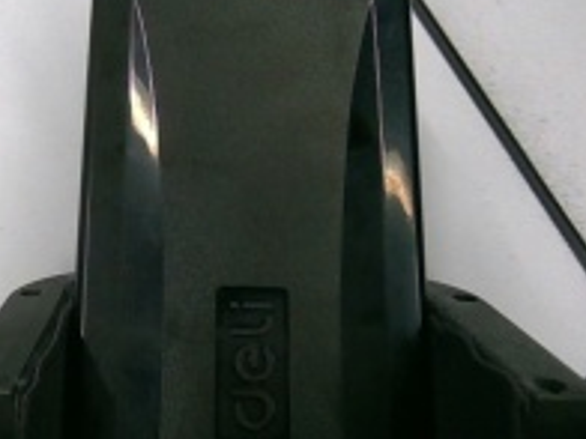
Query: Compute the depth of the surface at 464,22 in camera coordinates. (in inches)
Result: 6.1 inches
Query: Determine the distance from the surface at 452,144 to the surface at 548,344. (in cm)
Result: 4.4 centimetres
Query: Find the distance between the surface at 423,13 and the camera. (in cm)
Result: 14.9 centimetres
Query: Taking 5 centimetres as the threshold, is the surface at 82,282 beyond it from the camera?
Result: yes
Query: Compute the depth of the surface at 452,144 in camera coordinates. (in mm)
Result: 143 millimetres
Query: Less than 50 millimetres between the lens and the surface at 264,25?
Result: no
